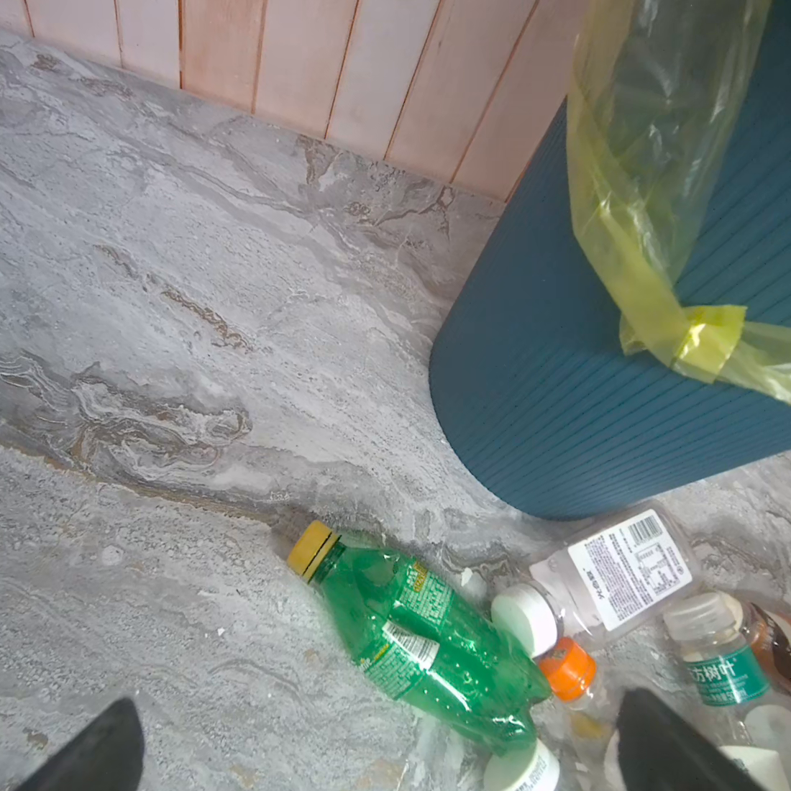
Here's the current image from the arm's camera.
[request] side-to-side offset of the green bottle from fingertips
In m, please. Tell me briefly.
[reply] Just about 0.028 metres right.
[request] From this vantage point, how far off is the green bottle in m? Answer in a sentence.
[reply] The camera is 0.253 metres from the green bottle.
